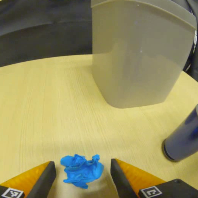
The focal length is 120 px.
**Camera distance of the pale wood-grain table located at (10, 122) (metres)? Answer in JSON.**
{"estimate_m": 0.193}

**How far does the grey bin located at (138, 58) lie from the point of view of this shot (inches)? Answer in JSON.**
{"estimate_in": 7.0}

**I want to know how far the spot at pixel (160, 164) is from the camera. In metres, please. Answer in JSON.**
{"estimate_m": 0.160}

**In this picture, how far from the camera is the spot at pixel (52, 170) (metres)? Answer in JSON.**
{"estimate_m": 0.112}

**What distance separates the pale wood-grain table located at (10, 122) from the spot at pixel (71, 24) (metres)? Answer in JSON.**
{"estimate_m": 0.564}

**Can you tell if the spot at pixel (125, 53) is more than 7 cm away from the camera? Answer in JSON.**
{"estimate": true}

